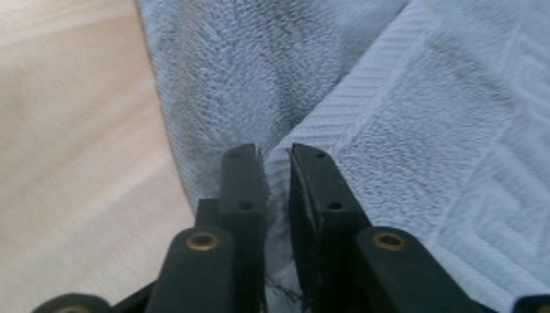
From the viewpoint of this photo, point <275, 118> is 12 cm away.
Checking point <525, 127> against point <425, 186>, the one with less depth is point <425, 186>.
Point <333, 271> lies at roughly 8 cm from the camera.
